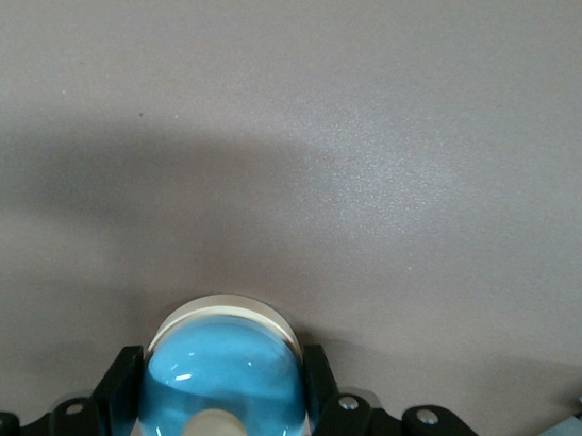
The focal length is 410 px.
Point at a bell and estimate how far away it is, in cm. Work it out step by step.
Pixel: (223, 399)
Edges: (143, 380), (302, 380)
Size in the image = 302 − 143 = 159 px
True size ≈ 5.3 cm
Distance = focal length × true size ÷ size in the image = 410 × 5.3 ÷ 159 = 13.7 cm
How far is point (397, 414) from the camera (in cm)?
16.2
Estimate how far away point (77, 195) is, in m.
0.152
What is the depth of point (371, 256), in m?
0.155
